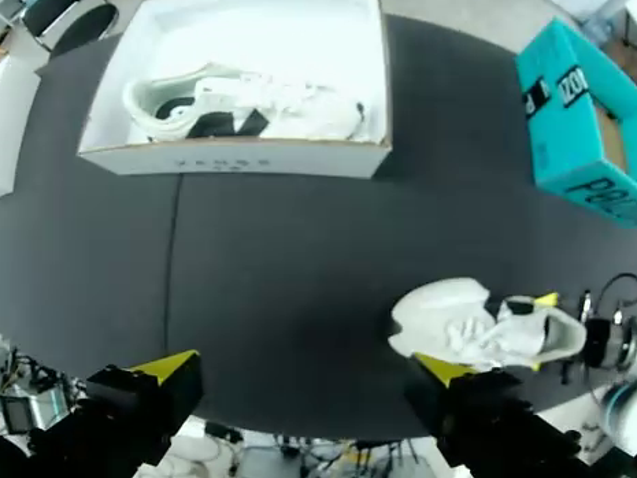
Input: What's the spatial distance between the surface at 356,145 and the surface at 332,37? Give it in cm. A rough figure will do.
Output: 26 centimeters.
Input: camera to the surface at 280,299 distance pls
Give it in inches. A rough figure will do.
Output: 14 inches.
